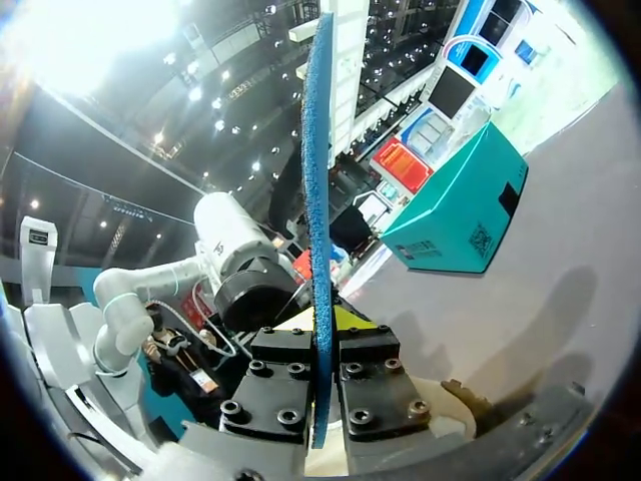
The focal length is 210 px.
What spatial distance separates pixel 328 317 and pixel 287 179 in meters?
7.648

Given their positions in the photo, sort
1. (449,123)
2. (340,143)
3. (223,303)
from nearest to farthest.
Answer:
(223,303) → (449,123) → (340,143)

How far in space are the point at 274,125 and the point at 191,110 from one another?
108.66 inches

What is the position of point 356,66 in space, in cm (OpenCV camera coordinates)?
(96.9, -517.7, 519.4)

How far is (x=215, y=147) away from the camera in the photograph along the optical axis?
512.2cm

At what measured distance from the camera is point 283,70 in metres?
4.488

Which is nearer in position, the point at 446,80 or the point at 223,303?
the point at 223,303

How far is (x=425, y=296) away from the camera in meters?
0.399

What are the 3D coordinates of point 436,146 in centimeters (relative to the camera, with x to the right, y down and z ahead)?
(384.4, -291.6, 625.2)

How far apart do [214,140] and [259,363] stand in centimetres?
625.0

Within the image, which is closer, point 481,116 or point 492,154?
point 492,154

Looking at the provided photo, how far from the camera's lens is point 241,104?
4.624m

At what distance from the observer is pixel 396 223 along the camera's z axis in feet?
2.131

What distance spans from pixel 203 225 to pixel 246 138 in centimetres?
636.4

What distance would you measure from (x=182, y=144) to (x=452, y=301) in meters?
6.064

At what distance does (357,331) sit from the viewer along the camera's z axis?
0.274 feet

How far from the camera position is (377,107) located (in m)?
7.354

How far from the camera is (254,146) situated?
604.9 cm

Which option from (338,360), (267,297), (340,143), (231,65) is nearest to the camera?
(338,360)

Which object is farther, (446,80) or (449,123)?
(449,123)

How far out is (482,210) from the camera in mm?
280

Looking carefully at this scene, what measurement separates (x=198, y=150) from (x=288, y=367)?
626.3 centimetres

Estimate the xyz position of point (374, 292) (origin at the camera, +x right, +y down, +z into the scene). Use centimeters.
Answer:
(18.4, 23.1, 76.5)
